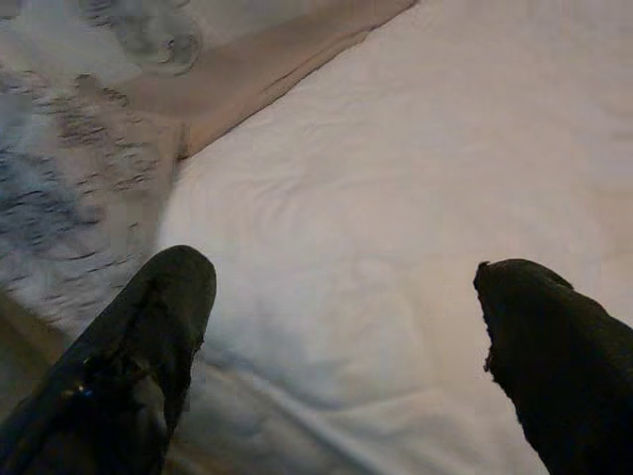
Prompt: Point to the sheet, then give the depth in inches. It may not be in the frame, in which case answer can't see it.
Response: column 396, row 179, 15.6 inches

